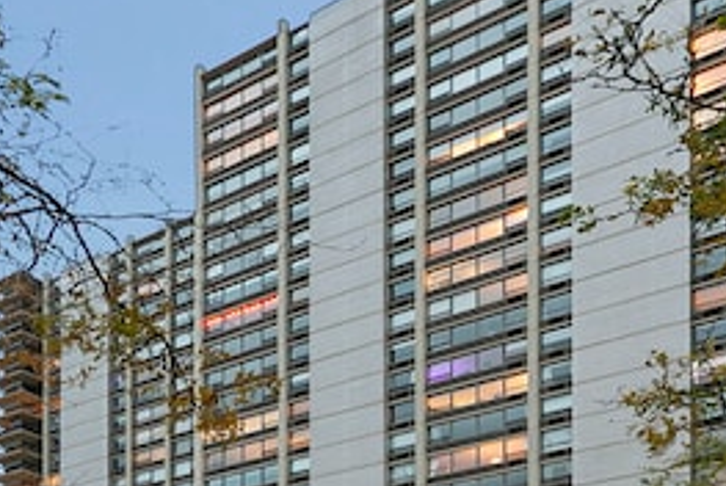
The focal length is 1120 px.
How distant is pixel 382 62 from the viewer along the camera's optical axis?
7098 centimetres

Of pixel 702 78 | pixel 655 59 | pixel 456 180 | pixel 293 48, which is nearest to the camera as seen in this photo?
pixel 655 59

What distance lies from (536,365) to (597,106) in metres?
13.7

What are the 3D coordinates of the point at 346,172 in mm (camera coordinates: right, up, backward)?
(-951, 4396, -71153)

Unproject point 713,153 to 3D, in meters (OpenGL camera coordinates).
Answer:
(1.89, 0.48, -5.94)

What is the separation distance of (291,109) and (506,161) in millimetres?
20692

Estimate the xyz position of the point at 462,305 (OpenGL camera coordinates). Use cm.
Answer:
(554, -344, -6186)

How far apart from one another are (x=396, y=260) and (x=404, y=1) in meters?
16.9

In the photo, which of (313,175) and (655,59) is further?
(313,175)

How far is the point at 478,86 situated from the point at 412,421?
19.4m

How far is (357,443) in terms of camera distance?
214 feet

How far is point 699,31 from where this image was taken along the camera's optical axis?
21.9 feet

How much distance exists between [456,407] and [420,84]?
65.1 feet

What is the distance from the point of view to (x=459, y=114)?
65525 mm

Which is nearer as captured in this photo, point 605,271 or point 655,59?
point 655,59

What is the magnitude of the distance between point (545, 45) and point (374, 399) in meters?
22.2

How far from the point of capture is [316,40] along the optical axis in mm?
76315

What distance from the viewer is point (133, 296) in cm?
710

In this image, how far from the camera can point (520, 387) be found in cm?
5790

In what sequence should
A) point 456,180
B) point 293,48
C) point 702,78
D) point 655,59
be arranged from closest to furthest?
point 655,59
point 702,78
point 456,180
point 293,48

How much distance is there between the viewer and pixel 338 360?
67927mm

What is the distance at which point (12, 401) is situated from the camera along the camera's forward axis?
27.0ft
